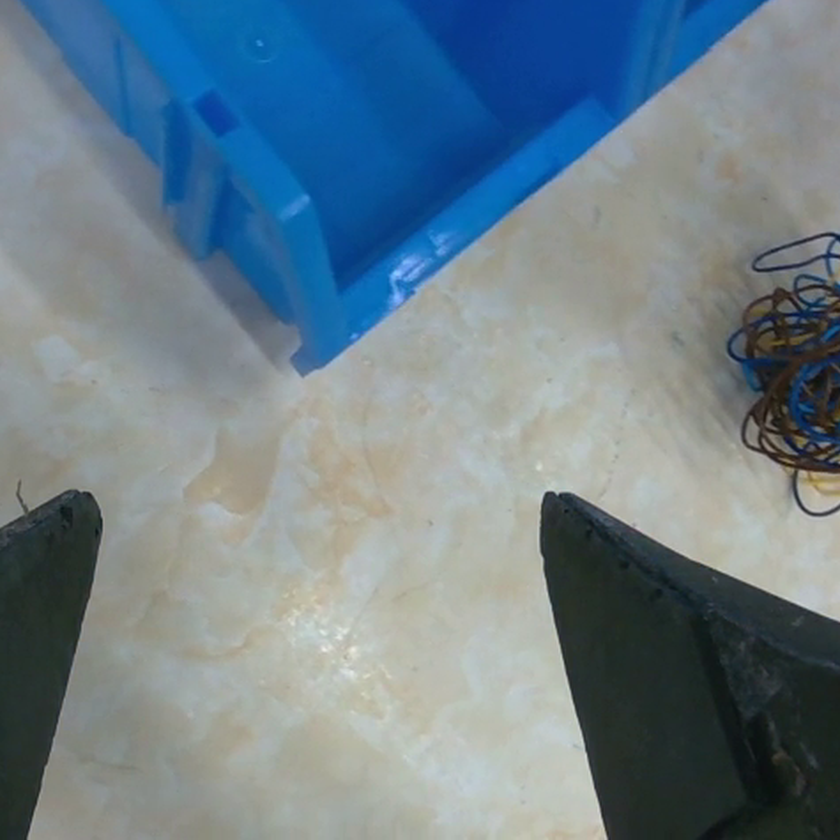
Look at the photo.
- you're the gripper. is the blue bin at (352, 119) less than 0.3 m from your fingertips?
- yep
